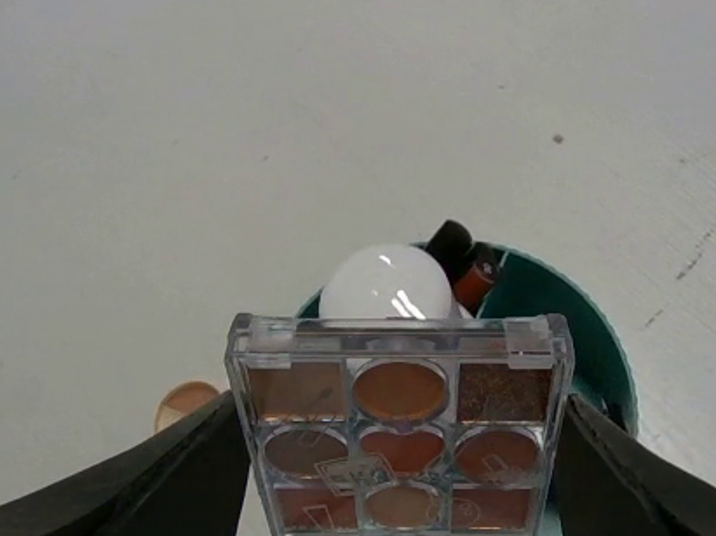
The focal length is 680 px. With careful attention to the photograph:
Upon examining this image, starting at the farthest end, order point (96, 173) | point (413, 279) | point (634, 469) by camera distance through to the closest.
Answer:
point (96, 173) → point (413, 279) → point (634, 469)

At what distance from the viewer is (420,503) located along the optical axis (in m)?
0.148

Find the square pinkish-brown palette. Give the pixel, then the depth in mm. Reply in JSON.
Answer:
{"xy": [398, 430], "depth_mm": 136}

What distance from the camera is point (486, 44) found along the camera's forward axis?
0.460 metres

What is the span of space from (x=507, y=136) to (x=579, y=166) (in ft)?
0.161

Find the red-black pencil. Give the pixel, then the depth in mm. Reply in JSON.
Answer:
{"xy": [469, 272], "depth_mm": 264}

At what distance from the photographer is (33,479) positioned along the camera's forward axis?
39.4 centimetres

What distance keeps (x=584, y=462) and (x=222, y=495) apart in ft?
0.215

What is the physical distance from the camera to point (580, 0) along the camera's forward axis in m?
0.457

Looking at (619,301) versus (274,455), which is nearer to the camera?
(274,455)

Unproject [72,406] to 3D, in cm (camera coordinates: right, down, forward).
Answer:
(-16.6, 8.1, 41.0)

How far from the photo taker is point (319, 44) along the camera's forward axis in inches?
19.65

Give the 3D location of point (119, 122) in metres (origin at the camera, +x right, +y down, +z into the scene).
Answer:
(-0.167, -0.101, 0.513)

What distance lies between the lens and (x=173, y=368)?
40.4cm

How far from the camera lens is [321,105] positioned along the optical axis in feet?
1.546

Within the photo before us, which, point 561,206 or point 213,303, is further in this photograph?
point 213,303

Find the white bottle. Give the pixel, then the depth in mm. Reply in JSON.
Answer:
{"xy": [387, 281], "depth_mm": 178}

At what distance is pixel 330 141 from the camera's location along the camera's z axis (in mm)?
454

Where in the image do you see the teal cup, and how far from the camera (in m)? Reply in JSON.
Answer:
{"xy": [615, 388], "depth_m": 0.263}

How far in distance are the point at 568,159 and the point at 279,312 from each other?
0.193 meters

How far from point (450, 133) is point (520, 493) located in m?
0.319
